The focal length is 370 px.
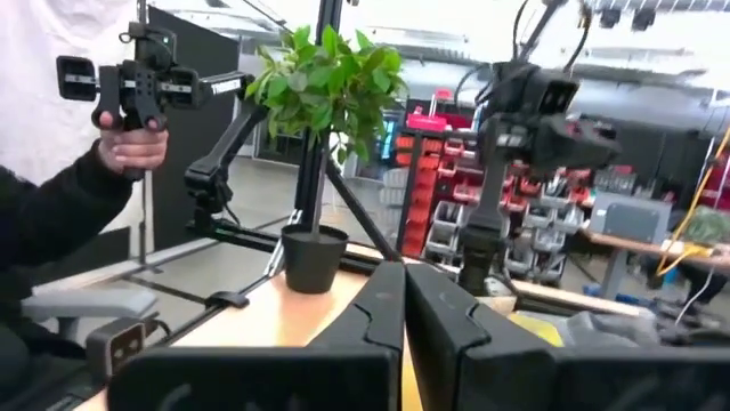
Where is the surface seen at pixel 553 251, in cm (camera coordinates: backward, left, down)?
(-194.7, -99.8, 23.6)

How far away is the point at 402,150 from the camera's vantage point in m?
2.48

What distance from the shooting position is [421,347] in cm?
8.3

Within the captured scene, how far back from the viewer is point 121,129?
439 mm

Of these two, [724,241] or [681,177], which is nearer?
[724,241]

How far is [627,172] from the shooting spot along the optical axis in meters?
3.06

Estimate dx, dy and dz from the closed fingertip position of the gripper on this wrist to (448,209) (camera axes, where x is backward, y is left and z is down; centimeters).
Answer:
(-214.4, -49.3, -0.6)

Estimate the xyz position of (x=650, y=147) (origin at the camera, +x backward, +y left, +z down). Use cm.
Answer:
(-308.9, -242.0, -50.8)

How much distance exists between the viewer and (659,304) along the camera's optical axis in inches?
101.12

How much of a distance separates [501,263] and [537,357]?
720 millimetres

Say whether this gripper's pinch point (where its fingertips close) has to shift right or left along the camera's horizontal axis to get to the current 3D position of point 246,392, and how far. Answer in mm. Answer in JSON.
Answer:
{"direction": "left", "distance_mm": 22}

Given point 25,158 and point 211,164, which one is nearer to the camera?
point 211,164

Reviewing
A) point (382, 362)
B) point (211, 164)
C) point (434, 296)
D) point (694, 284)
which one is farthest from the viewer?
point (694, 284)

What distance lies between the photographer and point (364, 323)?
2.56 inches

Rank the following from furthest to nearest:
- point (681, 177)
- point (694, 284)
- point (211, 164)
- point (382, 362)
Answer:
1. point (681, 177)
2. point (694, 284)
3. point (211, 164)
4. point (382, 362)

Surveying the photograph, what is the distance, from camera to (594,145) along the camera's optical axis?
40.1 centimetres

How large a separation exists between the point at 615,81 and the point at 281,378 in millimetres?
4733

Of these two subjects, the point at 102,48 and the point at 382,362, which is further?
the point at 102,48

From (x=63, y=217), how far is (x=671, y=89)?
4781 millimetres

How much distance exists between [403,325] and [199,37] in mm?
3100

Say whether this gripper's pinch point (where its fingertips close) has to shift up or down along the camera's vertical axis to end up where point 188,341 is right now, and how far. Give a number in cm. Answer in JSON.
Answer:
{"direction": "down", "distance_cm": 14.3}

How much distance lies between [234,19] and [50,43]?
2.25 meters

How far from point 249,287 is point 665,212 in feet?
6.57

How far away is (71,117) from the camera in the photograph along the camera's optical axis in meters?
1.93

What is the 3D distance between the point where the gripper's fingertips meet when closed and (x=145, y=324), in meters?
0.39

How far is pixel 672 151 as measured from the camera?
119.82 inches

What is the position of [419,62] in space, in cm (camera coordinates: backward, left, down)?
(-421.5, -60.3, -167.3)
